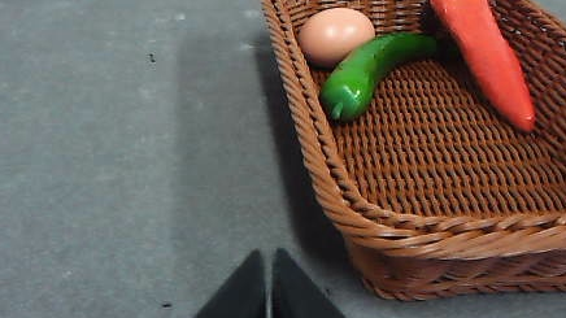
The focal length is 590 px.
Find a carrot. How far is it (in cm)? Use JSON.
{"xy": [483, 42], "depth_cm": 40.3}
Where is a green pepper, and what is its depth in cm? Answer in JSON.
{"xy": [370, 69], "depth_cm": 38.3}
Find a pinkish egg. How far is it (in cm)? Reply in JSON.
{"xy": [335, 34], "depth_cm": 41.9}
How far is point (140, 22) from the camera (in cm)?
53.3
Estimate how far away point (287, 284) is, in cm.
10.3
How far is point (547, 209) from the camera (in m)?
0.316
